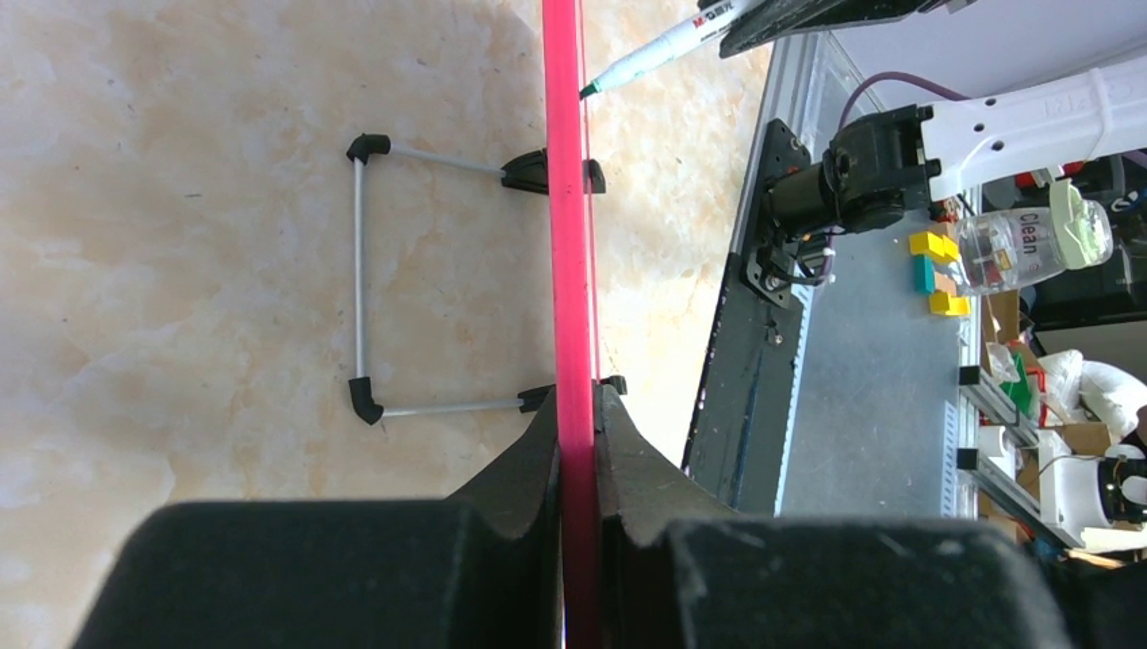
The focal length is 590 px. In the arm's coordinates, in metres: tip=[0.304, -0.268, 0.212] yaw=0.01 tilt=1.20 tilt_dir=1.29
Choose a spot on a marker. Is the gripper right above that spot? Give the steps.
Marker: pixel (659, 54)
Spot straight below the gripper: (356, 433)
Offset right in the picture ≈ 0.035 m
Offset up in the picture ≈ 0.122 m
Picture right, in the arm's axes = (cos(yaw), sin(yaw)) = (cos(0.01), sin(0.01)) = (1.000, 0.010)
Picture up, in the arm's axes = (-sin(yaw), cos(yaw)) = (-0.010, 1.000)
Move = offset right * picture right + offset up * picture up = 0.035 * (1.000, 0.010) + 0.122 * (-0.010, 1.000) = (0.034, 0.122) m
New position = tip + move = (0.304, -0.268) + (0.034, 0.122) = (0.338, -0.146) m
Length of the move = sqrt(0.034^2 + 0.122^2) = 0.127 m
Lined up (within 0.02 m)? 0.127 >= 0.02, so no
